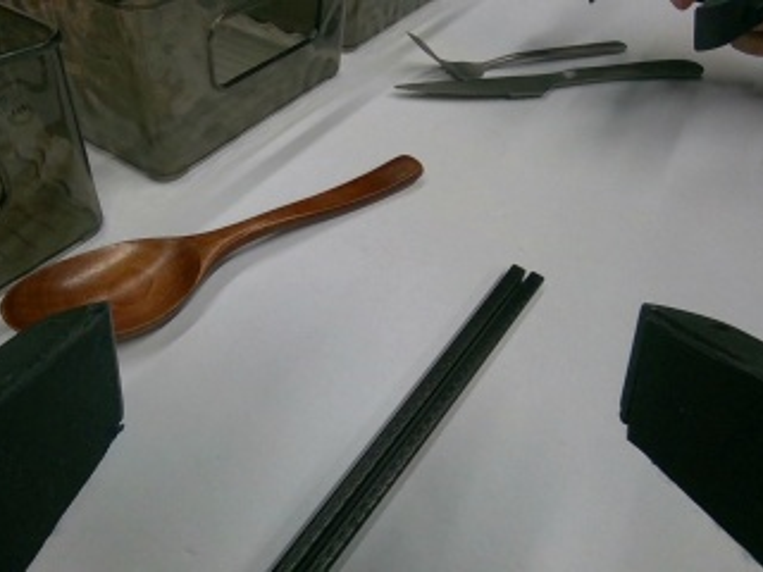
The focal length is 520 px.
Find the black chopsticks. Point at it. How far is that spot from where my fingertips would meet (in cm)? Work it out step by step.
Where the fingertips would meet: pixel (368, 321), depth ~ 11.4 cm
Black chopsticks: pixel (416, 413), depth ~ 16.7 cm
Forward = object depth - fingertip depth = 16.7 - 11.4 = 5.3 cm
Right of the fingertips ~ 2.0 cm
Down from the fingertips ~ 3.4 cm
Total distance = sqrt(forward**2 + right**2 + down**2) = sqrt(5.3**2 + 2.0**2 + 3.4**2) = 6.6 cm
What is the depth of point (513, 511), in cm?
15.0
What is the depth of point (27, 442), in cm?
6.3
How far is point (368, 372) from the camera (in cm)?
17.8
